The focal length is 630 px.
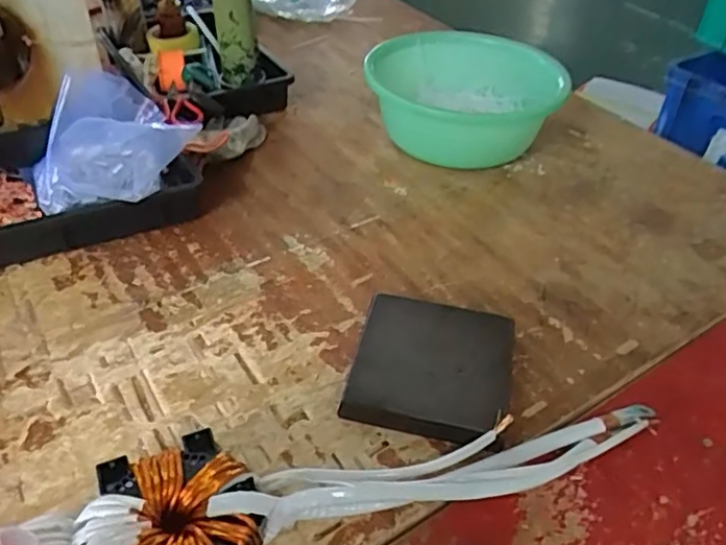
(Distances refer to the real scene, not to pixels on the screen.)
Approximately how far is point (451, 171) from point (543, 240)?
0.212 metres

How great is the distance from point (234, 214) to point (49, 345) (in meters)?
0.307

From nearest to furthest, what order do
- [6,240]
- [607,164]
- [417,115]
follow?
[6,240]
[417,115]
[607,164]

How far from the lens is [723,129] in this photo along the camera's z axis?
1.378 metres

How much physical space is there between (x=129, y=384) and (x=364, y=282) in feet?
0.992

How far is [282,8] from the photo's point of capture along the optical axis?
1.543 meters

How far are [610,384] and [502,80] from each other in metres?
0.632

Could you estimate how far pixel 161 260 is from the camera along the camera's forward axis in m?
0.824

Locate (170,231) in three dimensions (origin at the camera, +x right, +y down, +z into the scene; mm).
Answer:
(-264, -56, 864)

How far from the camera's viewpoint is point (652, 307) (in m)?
0.775

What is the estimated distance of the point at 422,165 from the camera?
40.12 inches

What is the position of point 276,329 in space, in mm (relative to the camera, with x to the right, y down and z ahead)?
(-100, 66, 732)

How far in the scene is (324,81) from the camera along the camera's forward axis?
1294 mm

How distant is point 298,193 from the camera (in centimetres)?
95.8

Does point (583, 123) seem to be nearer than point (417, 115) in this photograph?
No

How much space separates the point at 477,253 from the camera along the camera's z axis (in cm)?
85.8

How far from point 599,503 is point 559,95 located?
0.599m

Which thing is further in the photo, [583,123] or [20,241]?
[583,123]

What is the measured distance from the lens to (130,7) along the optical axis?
4.048ft

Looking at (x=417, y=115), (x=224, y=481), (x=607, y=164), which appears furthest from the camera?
(x=607, y=164)

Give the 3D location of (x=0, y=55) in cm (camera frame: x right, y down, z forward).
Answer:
(-62.7, -37.5, 109.2)

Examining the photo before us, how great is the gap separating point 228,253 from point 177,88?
1.340 feet

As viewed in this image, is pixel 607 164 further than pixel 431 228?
Yes
